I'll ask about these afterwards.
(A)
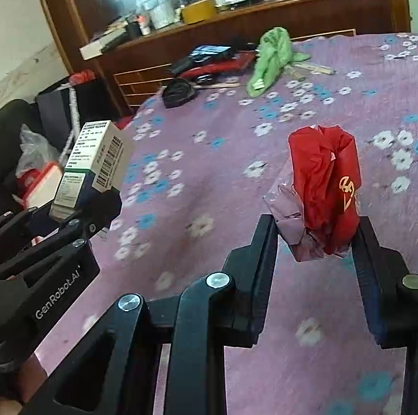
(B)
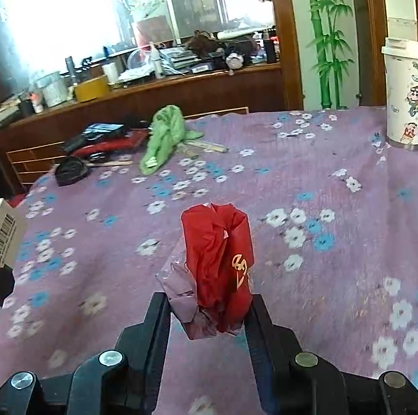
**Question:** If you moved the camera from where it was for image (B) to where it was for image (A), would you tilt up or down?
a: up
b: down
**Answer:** b

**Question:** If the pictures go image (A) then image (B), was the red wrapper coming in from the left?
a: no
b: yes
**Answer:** a

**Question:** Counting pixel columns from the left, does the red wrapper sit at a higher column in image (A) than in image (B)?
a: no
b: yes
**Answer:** b

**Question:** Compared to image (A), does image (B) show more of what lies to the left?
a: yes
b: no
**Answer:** b

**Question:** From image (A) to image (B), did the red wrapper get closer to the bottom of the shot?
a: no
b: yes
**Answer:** b

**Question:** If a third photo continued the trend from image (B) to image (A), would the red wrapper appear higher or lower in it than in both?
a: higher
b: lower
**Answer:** a

